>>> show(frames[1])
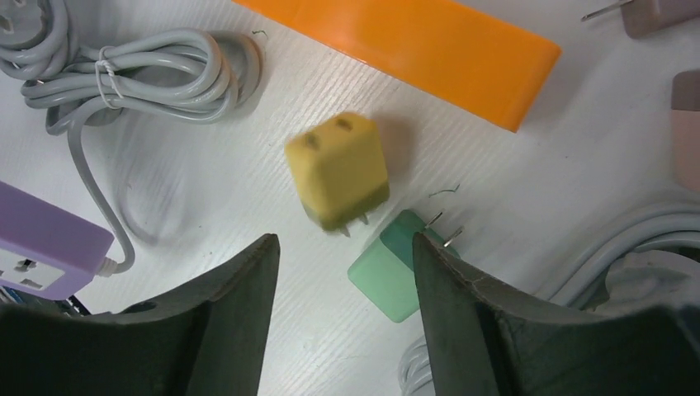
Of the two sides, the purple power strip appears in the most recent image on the left.
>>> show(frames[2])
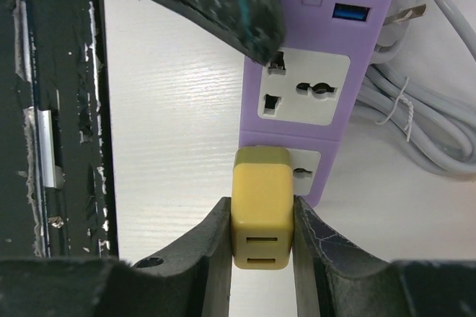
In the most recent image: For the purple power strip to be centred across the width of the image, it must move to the left.
